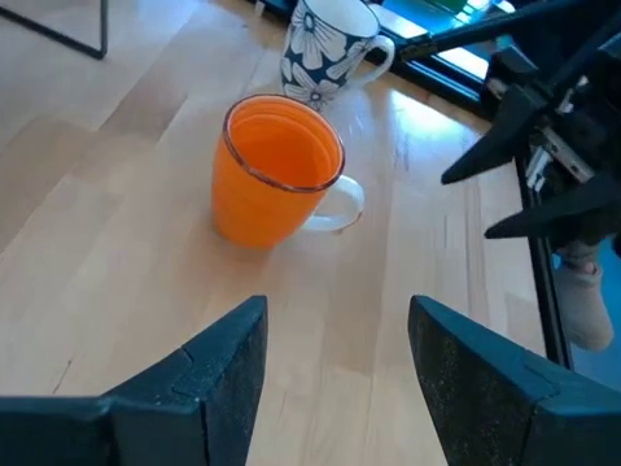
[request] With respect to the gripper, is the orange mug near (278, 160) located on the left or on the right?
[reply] Hmm, left.
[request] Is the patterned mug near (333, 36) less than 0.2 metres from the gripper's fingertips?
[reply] No
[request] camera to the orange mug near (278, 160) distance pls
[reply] It's 0.332 metres away.
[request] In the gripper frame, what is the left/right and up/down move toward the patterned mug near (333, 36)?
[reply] It's 0.023 metres right and 0.100 metres up.
